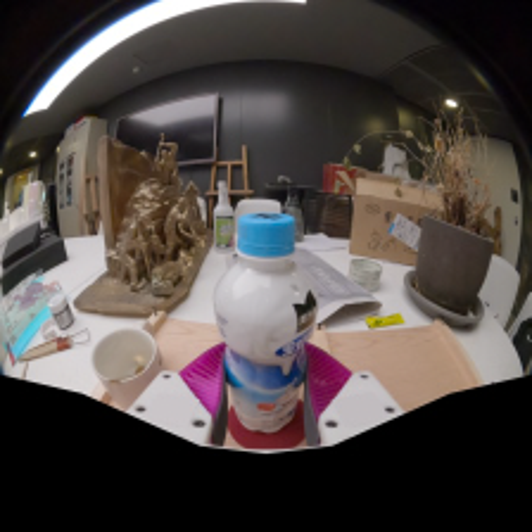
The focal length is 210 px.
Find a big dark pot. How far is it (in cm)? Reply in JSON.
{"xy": [442, 252], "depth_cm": 29.7}
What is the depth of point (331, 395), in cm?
8.1
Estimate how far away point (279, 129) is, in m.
2.016
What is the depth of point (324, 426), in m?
0.060
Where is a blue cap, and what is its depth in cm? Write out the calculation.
Pixel: (262, 236)
Opposite edges: (238, 236), (293, 236)
Size in pixels = 293 - 238 = 55 px
Real size ~ 2.5 cm
Depth = focal length * real size / size in pixels = 210 * 2.5 / 55 = 9.5 cm
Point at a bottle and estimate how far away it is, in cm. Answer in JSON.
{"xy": [264, 312], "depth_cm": 8.8}
